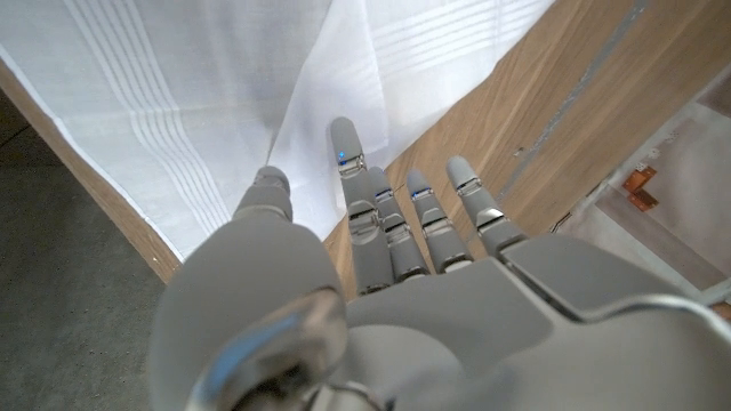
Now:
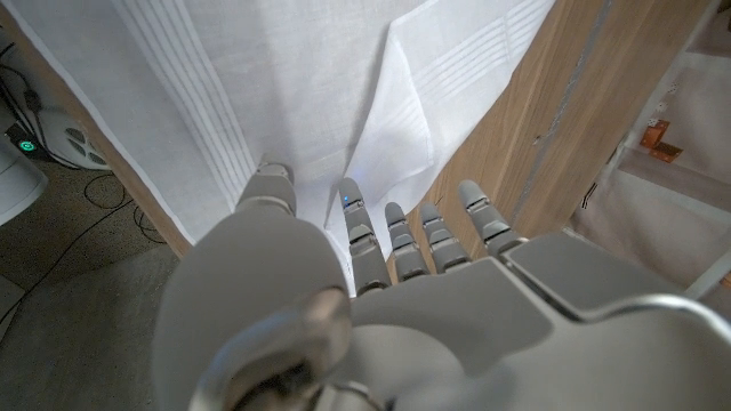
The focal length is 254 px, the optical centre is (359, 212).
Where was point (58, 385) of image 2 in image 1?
out of view
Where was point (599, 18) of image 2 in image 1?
[616, 32]
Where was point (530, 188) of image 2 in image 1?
[502, 200]
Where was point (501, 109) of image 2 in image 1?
[486, 105]
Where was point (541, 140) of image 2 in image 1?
[524, 153]
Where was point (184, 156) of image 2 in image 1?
[63, 44]
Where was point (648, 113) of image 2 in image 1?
[639, 156]
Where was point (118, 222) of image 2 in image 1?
hidden
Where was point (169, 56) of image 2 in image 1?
out of view
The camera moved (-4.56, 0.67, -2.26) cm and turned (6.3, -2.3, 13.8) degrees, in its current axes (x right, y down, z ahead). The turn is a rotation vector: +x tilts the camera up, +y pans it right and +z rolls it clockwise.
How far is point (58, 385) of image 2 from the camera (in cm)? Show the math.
Match in image 1: out of view, so can't triangulate
Depth ~ 72.5 cm
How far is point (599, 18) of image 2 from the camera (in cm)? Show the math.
Match in image 1: (616, 32)
Lens distortion: small, but non-square pixels can throw off triangulation
Depth ~ 27.4 cm
